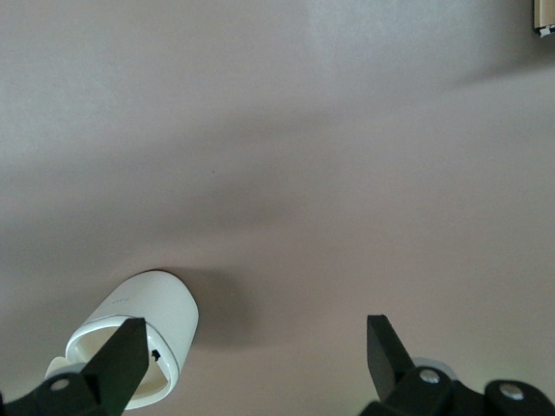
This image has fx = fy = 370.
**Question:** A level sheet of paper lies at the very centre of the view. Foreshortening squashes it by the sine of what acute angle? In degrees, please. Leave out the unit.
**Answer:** 68

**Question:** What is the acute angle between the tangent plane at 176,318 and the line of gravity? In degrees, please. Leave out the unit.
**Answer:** 4

